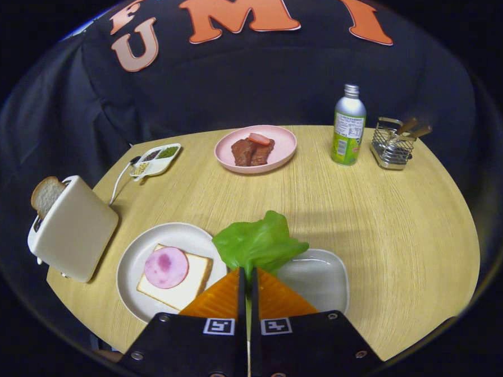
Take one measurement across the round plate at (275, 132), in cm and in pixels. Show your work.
Actual size ≈ 20.4 cm
Edge pixels: (214, 149), (295, 149)
Apparent size = 295 − 214 = 81 px
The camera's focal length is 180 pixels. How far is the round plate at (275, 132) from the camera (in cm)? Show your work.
Distance from the camera = focal length × actual size ÷ apparent size = 180 × 20.4 ÷ 81 = 45.3 cm
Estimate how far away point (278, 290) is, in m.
0.10
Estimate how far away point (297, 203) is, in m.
0.31
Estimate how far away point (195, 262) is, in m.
0.24
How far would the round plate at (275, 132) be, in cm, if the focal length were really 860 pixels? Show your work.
Distance from the camera = focal length × actual size ÷ apparent size = 860 × 20.4 ÷ 81 = 216.6 cm
